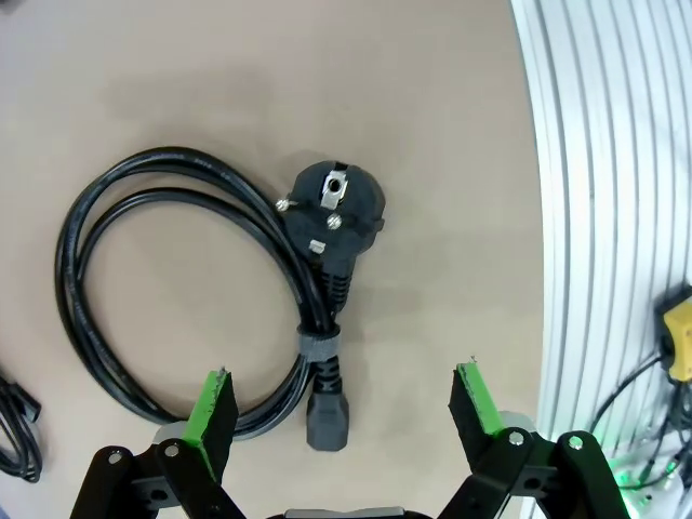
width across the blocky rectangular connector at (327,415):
21 millimetres
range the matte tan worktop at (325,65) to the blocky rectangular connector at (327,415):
165 millimetres
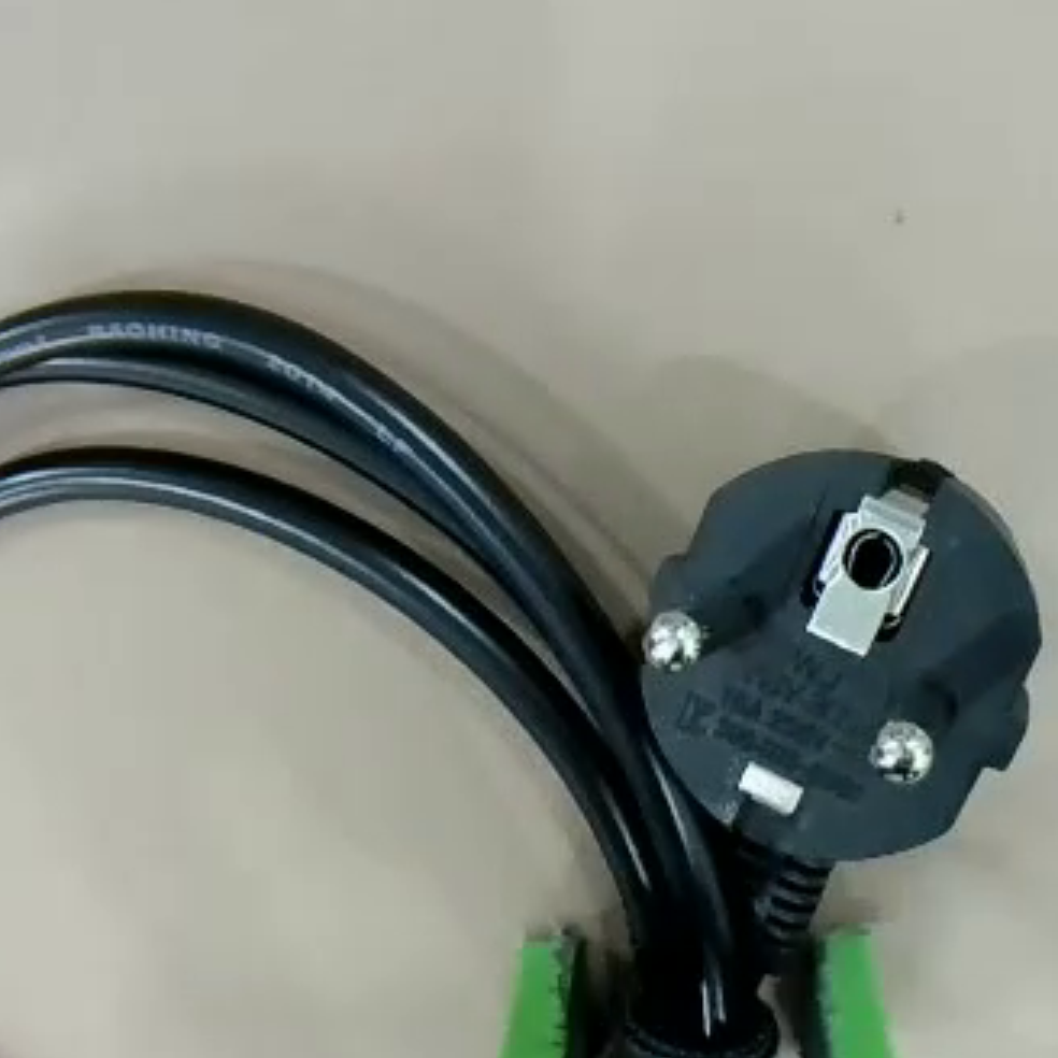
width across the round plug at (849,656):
35 millimetres
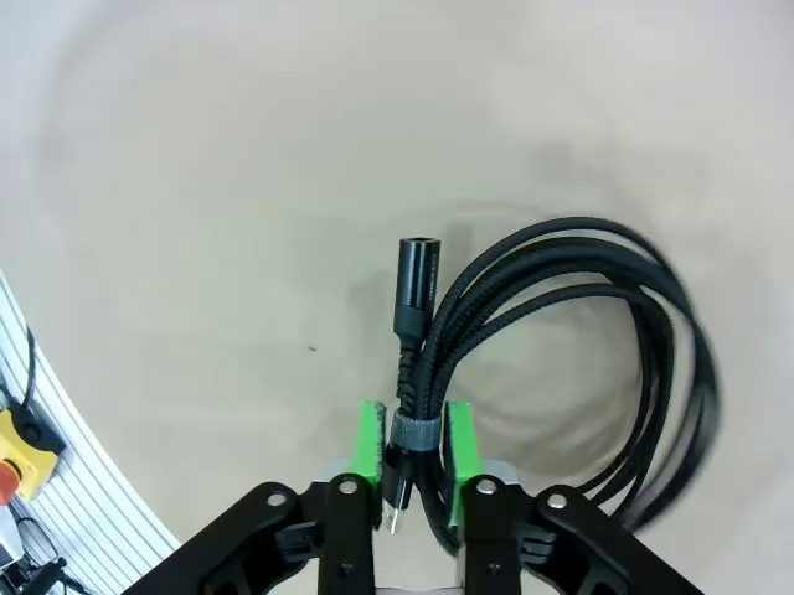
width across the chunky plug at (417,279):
12 millimetres
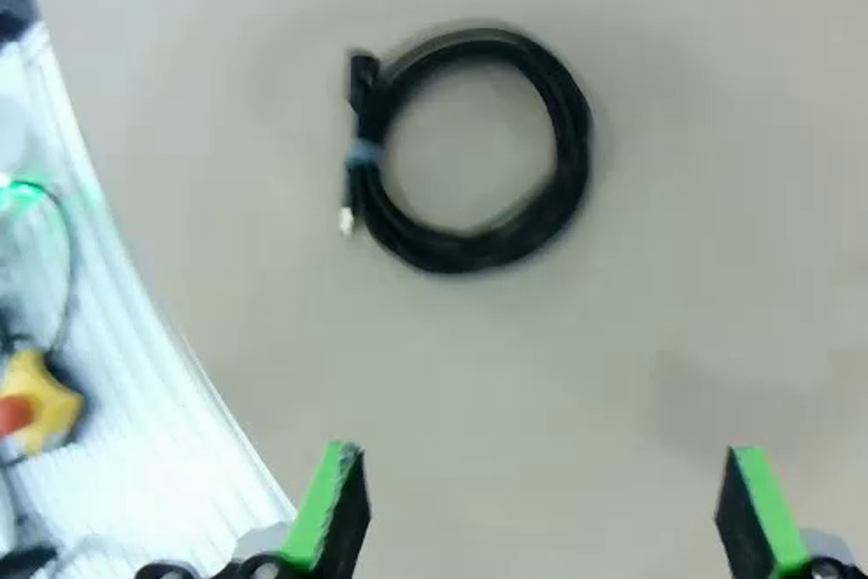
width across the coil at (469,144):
126 millimetres
